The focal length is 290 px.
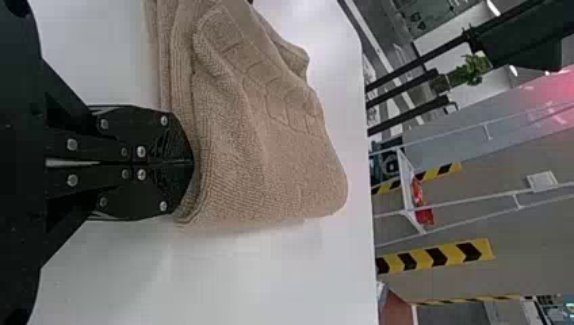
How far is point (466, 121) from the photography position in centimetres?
224.8

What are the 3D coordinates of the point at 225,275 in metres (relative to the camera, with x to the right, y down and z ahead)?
(-0.047, 0.082, 0.209)

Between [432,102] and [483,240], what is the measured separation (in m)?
0.922

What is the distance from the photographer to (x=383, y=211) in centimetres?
227.7

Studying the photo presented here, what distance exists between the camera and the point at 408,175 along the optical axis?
2.030 meters

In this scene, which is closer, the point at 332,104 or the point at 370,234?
the point at 370,234

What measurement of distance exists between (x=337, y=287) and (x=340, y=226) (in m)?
0.075

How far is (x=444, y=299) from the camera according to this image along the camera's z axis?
2.284 meters

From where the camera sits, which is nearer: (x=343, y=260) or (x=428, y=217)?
(x=343, y=260)

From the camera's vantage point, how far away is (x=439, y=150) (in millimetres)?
2244

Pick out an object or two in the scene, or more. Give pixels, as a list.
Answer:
- towel (271, 149)

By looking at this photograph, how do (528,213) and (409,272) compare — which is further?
(409,272)

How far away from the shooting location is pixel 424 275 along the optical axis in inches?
79.75

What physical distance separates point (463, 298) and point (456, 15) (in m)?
8.893

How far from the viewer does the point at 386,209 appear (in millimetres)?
2275

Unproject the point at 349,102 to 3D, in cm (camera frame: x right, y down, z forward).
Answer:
(11.1, -11.2, 55.7)

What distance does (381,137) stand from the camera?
10.245 feet

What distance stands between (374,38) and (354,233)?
5694 mm
